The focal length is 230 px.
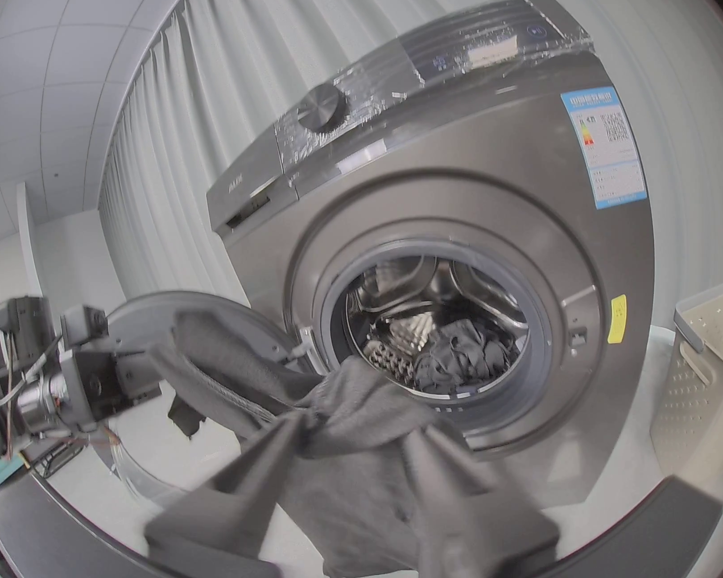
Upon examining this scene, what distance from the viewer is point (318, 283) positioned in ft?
1.117

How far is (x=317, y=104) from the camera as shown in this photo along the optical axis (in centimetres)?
21.8

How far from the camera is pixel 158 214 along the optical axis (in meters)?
1.347

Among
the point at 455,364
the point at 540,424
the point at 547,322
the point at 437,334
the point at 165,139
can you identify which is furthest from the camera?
the point at 165,139

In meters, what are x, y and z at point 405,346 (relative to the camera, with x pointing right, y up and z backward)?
(0.124, -0.160, -0.632)

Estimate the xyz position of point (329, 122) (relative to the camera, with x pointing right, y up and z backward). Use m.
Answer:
(-0.033, 0.182, -0.218)

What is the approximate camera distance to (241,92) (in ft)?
2.621

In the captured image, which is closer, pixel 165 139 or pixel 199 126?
pixel 199 126

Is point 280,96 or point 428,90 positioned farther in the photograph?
point 280,96

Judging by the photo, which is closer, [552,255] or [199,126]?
[552,255]

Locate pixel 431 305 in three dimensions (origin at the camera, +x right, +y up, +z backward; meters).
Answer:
(0.180, -0.043, -0.580)

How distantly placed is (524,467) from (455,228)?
1.350 ft

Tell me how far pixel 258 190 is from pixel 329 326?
0.227 m

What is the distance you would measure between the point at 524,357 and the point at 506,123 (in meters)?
0.297

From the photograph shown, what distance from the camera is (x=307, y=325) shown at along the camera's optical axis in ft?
1.261

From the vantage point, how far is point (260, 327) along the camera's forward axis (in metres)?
0.338

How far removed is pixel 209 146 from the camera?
95.6 centimetres

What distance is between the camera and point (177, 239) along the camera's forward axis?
1311 millimetres

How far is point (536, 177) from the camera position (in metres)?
0.175

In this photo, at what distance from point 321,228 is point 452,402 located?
368 millimetres

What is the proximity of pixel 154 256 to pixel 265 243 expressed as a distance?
6.894 ft

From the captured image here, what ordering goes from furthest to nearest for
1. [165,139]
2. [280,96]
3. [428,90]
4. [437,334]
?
1. [165,139]
2. [280,96]
3. [437,334]
4. [428,90]

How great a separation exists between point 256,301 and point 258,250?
105mm
